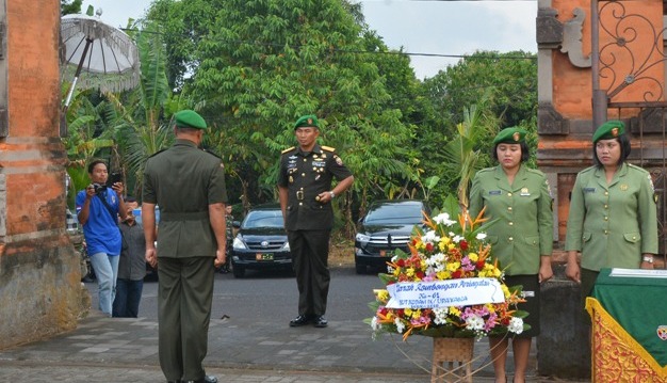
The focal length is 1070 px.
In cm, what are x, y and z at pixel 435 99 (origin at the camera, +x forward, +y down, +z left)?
(4100, -352, -390)

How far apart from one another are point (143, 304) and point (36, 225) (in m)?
6.76

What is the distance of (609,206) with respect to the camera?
282 inches

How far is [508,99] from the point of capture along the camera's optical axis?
3959cm

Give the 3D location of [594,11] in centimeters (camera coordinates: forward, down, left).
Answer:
(781, -132, -190)

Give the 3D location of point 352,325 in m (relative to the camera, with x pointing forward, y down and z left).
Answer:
(10.54, 1.32, -0.18)

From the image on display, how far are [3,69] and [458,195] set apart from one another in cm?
2022

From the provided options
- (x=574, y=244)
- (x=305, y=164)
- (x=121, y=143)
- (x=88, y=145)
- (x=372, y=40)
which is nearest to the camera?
(x=574, y=244)

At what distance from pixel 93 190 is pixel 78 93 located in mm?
11751

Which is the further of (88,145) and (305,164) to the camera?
(88,145)

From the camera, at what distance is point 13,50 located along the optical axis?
10.0m

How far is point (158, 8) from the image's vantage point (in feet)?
138

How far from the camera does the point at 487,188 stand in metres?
7.48

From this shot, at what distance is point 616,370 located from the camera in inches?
242

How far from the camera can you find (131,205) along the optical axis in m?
13.3

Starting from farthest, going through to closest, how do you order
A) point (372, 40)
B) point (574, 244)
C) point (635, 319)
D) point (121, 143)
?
point (372, 40) > point (121, 143) > point (574, 244) > point (635, 319)

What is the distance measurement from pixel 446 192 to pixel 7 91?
25524 mm

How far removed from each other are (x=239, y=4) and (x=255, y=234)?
10.0m

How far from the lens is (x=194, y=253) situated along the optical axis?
7.84 meters

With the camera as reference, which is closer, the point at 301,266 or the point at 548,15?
the point at 548,15

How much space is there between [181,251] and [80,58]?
24.1 feet

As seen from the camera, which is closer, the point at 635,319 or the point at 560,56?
the point at 635,319

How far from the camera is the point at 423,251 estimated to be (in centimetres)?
651
